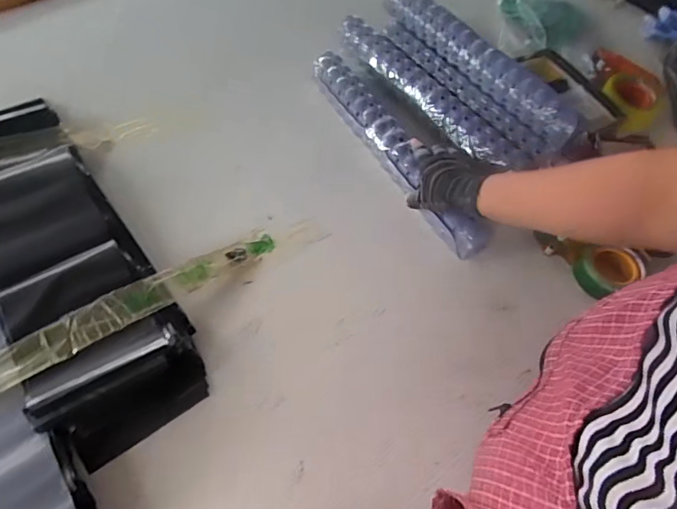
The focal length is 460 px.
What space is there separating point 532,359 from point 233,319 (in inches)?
16.17

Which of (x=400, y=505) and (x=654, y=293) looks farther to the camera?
(x=400, y=505)

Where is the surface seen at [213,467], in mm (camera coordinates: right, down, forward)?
(-143, 243, 521)

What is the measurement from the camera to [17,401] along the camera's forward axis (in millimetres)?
514

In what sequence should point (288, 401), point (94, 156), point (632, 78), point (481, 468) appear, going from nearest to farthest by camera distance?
point (481, 468), point (288, 401), point (94, 156), point (632, 78)

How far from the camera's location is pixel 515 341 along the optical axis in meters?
0.64

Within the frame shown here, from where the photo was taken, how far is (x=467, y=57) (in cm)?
81.1

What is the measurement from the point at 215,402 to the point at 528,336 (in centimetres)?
43.1

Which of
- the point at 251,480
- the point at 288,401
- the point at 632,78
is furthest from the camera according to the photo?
the point at 632,78

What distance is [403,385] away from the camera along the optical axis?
58.9 centimetres

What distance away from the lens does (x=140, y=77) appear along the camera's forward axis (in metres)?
1.30

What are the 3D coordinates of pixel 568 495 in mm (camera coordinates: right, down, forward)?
(123, 129, 244)

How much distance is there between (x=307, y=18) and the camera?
1367mm

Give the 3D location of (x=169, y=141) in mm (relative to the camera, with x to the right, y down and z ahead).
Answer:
(-300, -201, 812)

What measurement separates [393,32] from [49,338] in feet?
2.58

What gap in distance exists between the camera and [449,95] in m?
0.79

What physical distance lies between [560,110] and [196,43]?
1.04 meters

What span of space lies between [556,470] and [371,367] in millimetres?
347

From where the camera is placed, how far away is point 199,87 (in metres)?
1.43

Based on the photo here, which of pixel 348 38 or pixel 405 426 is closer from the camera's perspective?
pixel 405 426

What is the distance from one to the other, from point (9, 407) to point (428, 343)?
1.658ft

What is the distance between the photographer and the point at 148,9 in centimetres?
113.6

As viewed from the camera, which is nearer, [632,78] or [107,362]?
[107,362]
